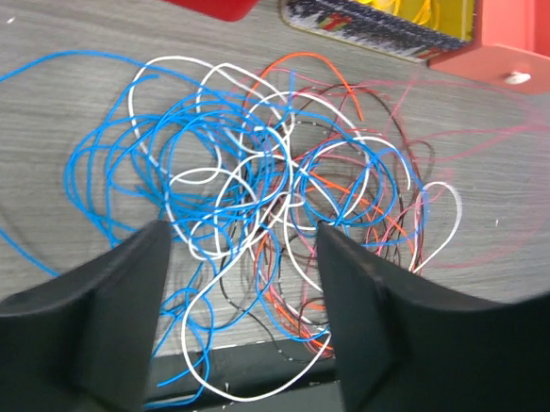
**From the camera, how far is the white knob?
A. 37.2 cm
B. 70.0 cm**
A

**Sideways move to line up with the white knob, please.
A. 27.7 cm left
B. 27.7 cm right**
B

